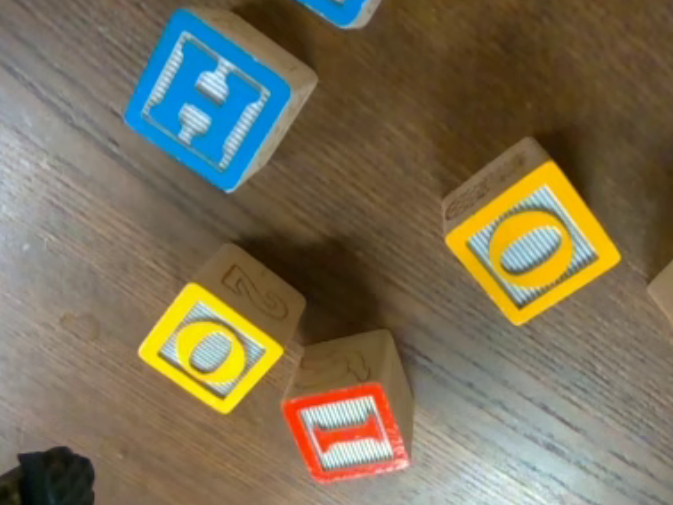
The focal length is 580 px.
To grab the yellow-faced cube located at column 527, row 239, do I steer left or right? Confirmed: right.
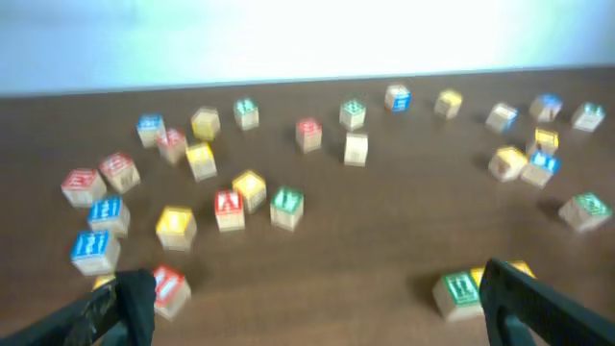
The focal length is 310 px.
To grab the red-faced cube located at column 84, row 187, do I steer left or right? Confirmed: left.
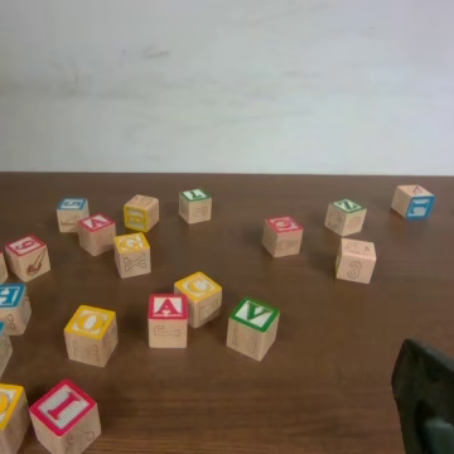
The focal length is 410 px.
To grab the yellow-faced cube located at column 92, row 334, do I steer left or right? Confirmed: left.
